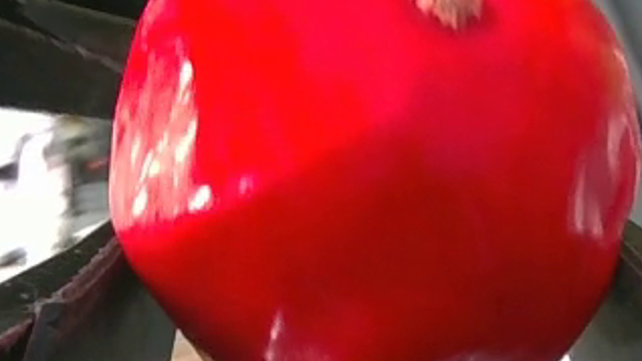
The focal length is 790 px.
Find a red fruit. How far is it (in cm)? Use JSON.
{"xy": [374, 152], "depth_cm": 8.4}
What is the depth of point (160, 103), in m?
0.094
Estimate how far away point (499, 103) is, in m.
0.088
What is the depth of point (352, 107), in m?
0.085
